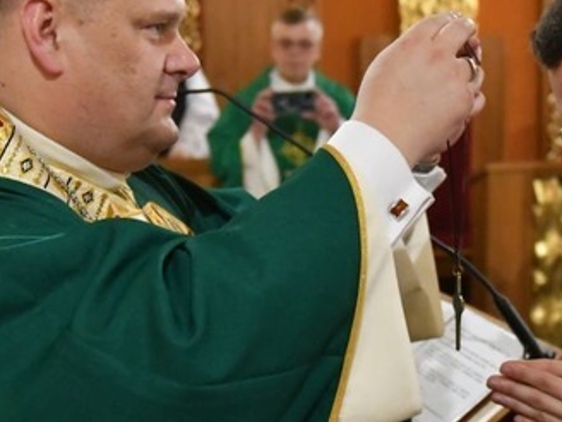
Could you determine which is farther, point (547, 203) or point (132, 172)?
point (547, 203)

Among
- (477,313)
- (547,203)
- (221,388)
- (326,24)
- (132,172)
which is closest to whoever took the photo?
(221,388)

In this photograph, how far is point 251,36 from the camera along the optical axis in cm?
817

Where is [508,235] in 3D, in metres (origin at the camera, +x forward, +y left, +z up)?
(6.38, -1.18, -0.13)

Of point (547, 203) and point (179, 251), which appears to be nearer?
point (179, 251)

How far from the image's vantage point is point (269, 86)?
638cm

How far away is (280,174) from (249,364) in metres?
4.47

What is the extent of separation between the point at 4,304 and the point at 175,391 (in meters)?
0.22

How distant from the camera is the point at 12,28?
67.5 inches

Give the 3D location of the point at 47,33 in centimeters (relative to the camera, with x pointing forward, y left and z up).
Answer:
(169, 31, 23)

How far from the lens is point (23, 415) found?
1.42 m

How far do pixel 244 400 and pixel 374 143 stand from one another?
35 cm

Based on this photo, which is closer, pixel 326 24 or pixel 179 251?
pixel 179 251

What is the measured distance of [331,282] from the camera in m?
1.45

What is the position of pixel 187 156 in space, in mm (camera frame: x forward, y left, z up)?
(6493, 481, 278)

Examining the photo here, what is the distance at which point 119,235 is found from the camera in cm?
148

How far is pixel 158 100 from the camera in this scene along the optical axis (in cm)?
170

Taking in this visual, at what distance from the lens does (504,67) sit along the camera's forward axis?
28.0ft

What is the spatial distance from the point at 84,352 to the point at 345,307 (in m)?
0.31

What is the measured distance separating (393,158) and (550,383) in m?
0.46

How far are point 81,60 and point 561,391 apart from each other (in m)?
0.81

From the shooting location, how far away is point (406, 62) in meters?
1.55

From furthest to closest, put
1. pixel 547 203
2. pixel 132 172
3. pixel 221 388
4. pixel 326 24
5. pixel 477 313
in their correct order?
pixel 326 24 → pixel 547 203 → pixel 477 313 → pixel 132 172 → pixel 221 388
